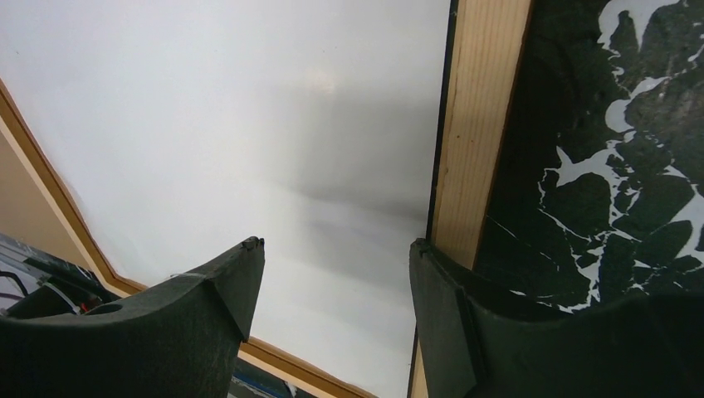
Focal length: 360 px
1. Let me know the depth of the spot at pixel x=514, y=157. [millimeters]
About 124 mm.
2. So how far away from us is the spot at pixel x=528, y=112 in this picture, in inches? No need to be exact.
About 4 in.
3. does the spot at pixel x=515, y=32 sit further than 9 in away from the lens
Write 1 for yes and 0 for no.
0
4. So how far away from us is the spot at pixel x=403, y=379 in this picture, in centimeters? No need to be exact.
About 22 cm.
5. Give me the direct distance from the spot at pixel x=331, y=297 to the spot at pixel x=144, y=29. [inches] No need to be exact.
About 7 in.
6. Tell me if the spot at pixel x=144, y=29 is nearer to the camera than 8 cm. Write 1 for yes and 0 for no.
0
